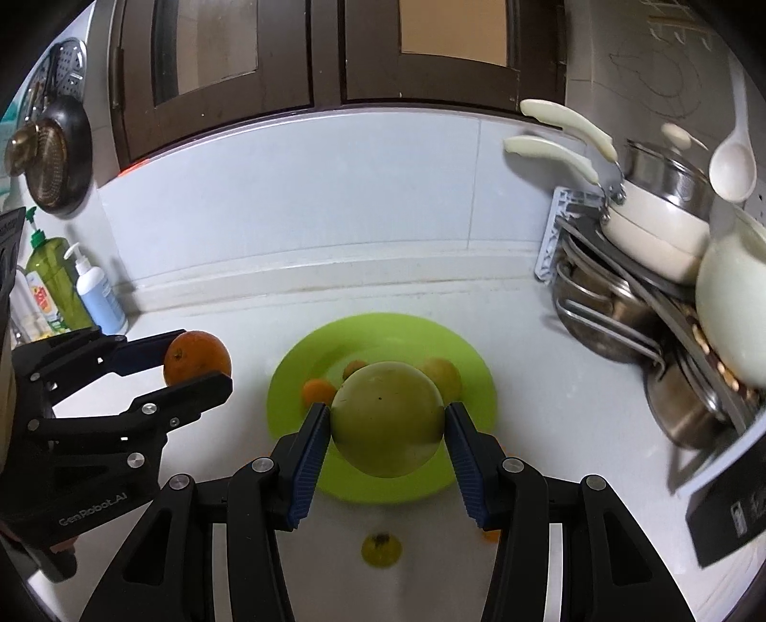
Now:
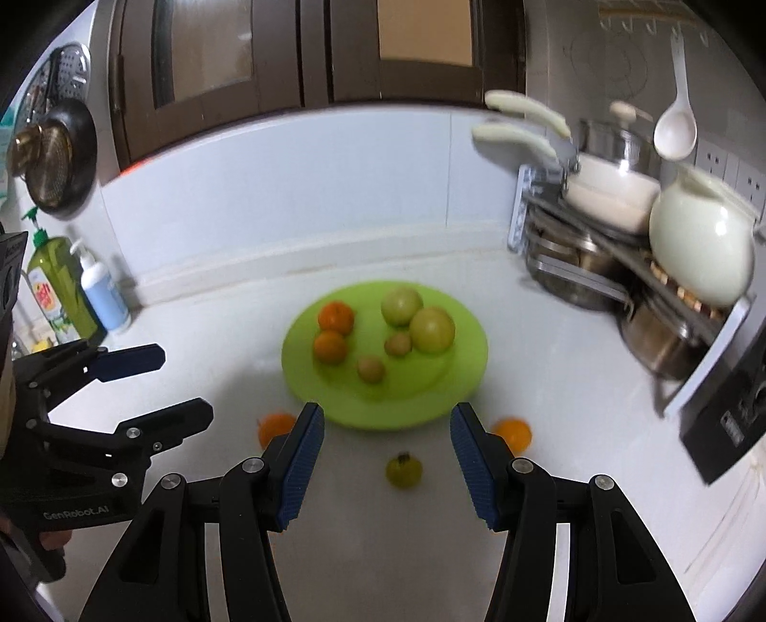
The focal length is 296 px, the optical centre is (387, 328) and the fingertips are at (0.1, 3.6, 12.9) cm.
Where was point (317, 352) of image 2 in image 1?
[305, 399]
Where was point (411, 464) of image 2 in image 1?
[389, 546]
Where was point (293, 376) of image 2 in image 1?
[280, 418]
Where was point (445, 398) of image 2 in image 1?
[437, 475]
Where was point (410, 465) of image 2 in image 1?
[388, 547]
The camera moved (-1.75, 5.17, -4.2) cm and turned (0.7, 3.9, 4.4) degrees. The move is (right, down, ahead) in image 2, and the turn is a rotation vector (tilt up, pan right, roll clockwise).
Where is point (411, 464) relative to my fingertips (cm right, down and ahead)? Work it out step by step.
In image 1: (389, 546)
Lens distortion: too large to triangulate
Depth: about 20.7 cm
Right of the camera: about 1.8 cm
Down from the camera: about 10.4 cm
From the fingertips = (right, down, depth) - fingertips = (1.8, 10.4, 20.7) - (0.1, 3.6, 12.9) = (1.7, 6.8, 7.8) cm
Would the fingertips close on that exact spot? no
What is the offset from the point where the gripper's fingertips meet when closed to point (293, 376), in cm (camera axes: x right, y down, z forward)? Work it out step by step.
In image 1: (280, 418)
Lens distortion: too large to triangulate
Depth: about 28.4 cm
Right of the camera: about -9.5 cm
Down from the camera: about 4.9 cm
From the fingertips = (right, down, depth) - fingertips = (-9.5, 4.9, 28.4) - (0.1, 3.6, 12.9) = (-9.6, 1.3, 15.5) cm
Would the fingertips close on that exact spot? no
